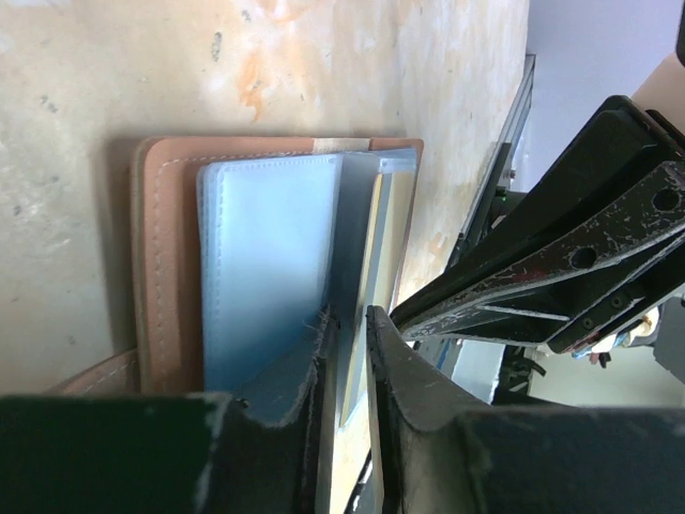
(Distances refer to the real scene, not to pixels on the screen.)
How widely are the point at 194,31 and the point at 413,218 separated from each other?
17.6 cm

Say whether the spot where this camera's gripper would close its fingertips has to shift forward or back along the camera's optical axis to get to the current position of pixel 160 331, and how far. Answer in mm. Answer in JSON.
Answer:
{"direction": "back", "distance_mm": 57}

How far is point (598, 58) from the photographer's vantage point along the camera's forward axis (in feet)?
1.974

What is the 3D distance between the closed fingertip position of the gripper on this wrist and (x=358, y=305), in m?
0.005

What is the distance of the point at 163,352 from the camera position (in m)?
0.094

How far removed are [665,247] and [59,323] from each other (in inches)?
7.47

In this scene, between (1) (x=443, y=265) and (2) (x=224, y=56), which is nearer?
(2) (x=224, y=56)

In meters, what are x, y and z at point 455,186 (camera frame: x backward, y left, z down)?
(-0.333, -0.082, -0.051)

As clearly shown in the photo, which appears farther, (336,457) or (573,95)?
(573,95)

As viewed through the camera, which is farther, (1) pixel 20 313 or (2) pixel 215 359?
(2) pixel 215 359

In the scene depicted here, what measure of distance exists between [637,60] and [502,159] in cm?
28.1

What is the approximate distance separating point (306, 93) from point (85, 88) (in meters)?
0.071

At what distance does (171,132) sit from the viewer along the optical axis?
9.4cm

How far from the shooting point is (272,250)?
114 millimetres

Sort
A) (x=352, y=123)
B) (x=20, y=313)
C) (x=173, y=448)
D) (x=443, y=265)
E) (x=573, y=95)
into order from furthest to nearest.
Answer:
(x=573, y=95) > (x=443, y=265) > (x=352, y=123) > (x=20, y=313) > (x=173, y=448)

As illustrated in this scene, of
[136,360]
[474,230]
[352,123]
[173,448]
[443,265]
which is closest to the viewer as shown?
[173,448]

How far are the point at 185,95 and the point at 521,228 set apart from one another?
0.139 m

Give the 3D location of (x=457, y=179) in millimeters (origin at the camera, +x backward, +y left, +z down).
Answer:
(-334, -84, -56)

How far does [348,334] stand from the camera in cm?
15.3

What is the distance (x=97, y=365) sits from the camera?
8.6 cm

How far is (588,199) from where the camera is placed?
175 millimetres

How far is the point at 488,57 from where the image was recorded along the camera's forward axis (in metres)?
0.361

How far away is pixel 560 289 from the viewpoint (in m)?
0.202

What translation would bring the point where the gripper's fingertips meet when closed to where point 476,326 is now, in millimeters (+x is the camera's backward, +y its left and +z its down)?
(-62, -59, 12)

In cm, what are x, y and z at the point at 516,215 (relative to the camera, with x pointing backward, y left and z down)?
(-18.8, -7.1, -1.7)

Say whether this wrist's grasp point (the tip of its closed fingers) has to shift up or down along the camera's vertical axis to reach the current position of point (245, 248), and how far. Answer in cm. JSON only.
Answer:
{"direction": "up", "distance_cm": 2.1}

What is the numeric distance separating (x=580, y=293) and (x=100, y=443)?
0.203 metres
